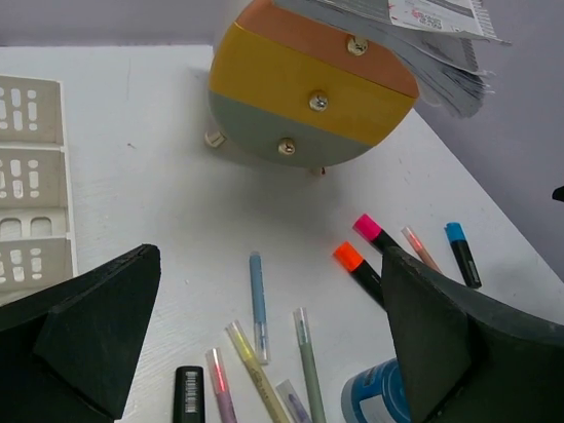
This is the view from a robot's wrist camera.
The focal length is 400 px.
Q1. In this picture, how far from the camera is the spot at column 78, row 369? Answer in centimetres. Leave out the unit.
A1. 9.3

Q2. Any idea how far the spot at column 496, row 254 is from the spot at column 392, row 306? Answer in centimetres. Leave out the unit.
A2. 61.8

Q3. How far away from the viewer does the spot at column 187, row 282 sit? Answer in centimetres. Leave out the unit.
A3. 40.3

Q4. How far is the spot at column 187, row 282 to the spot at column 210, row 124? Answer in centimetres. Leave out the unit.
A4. 23.1

